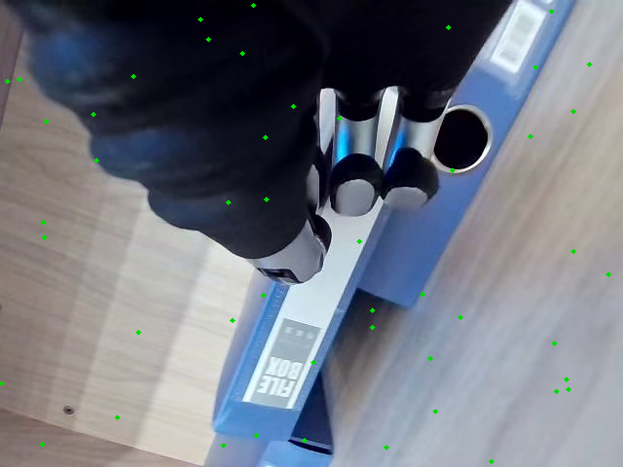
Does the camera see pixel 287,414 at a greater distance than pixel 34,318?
No.

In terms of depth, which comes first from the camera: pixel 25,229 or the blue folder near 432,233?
The blue folder near 432,233 sits closer.

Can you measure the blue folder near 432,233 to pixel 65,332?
Just about 46.3 cm.

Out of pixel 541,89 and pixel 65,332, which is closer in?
Pixel 541,89 is the nearer one.

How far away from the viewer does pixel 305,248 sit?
It's about 9.3 cm away.

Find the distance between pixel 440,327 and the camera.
The depth is 16.2 cm.

